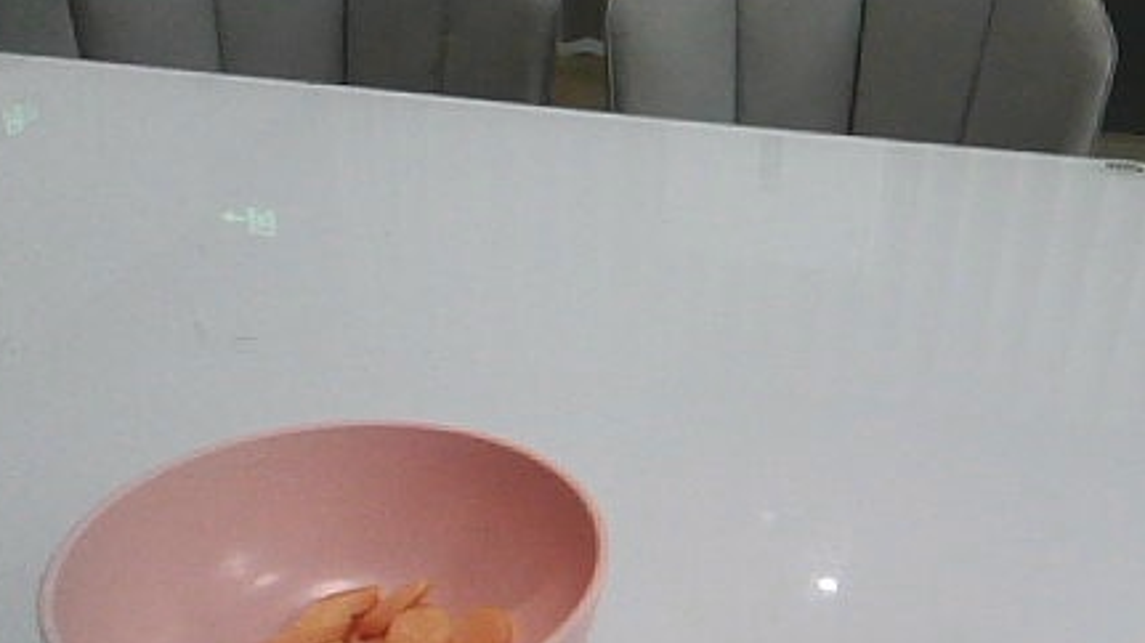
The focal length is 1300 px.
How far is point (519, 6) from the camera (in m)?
1.255
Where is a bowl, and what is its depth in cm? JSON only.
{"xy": [216, 548], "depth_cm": 37.3}
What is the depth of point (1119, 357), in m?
0.621
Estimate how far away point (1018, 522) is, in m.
0.485
